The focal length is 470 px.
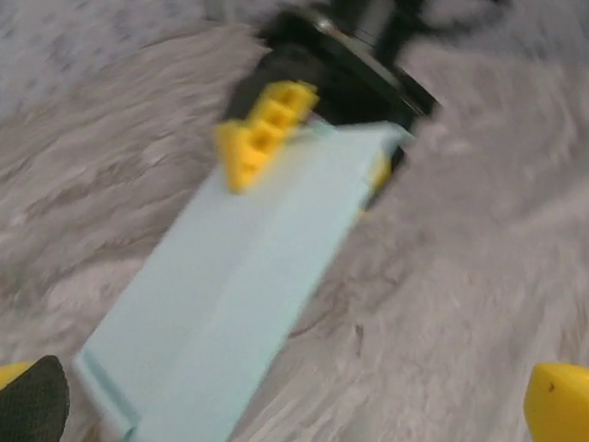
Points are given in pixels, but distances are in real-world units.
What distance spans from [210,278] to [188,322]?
0.021m

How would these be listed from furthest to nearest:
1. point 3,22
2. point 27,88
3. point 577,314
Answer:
point 27,88
point 3,22
point 577,314

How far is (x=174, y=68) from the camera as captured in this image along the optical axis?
64.4 centimetres

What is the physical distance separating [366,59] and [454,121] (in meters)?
0.276

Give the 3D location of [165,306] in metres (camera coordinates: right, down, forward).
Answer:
(-0.059, 0.039, 0.215)

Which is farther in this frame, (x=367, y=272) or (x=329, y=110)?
(x=367, y=272)

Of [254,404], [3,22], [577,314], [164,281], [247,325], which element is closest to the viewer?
[247,325]

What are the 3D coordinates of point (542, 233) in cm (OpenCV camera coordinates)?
(18.4, 0.9, 35.4)

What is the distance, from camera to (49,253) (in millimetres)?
372

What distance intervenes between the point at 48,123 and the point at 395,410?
1.630ft

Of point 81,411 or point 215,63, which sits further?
point 215,63

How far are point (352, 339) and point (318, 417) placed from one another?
0.055 meters

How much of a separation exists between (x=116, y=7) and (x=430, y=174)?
53.4 centimetres

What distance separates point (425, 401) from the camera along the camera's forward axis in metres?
0.261

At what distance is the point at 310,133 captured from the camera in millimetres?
228

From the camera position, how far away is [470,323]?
0.298m

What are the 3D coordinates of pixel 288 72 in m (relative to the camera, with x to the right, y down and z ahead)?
(-0.003, -0.073, 0.232)

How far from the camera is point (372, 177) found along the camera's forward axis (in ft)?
0.642

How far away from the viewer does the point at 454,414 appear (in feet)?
0.835

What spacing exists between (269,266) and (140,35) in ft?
2.177

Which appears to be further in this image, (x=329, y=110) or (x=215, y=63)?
(x=215, y=63)

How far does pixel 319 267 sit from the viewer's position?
0.581ft

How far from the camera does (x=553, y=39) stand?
0.609m
